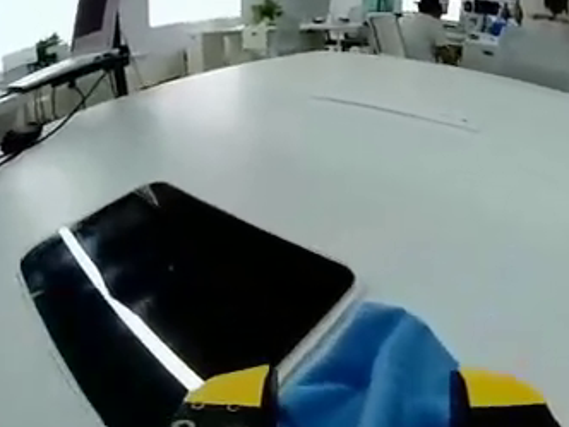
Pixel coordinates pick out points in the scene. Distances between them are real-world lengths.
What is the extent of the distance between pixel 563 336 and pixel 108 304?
263 mm

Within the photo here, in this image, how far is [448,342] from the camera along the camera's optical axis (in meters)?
0.160

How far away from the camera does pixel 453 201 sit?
0.903ft

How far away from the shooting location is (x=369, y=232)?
24.9 centimetres

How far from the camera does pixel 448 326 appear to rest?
0.168 meters

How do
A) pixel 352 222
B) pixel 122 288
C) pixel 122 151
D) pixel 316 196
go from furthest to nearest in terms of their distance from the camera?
pixel 122 151 > pixel 316 196 > pixel 352 222 > pixel 122 288

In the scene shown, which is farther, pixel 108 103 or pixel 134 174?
pixel 108 103

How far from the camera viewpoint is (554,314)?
6.25 inches

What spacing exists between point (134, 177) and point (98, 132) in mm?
246

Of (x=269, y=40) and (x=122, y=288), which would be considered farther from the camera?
(x=269, y=40)

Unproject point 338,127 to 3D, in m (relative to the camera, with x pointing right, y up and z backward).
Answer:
(0.068, 0.110, -0.449)

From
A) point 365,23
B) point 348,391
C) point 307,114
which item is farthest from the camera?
point 365,23

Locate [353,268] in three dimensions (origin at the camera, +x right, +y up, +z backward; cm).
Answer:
(4.2, -3.4, -21.7)

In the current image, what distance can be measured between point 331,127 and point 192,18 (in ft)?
17.091

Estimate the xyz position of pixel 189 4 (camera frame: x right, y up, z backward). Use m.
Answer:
(-1.511, 3.010, -4.522)

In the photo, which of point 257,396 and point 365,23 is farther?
point 365,23

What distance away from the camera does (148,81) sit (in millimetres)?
4581

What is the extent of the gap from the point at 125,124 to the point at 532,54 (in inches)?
42.81

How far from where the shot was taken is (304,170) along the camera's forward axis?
34.5 centimetres

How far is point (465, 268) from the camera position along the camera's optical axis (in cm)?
20.6

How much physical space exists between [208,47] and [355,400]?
4.809 metres

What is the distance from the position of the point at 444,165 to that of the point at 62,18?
4.745 m

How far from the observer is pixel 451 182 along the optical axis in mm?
305
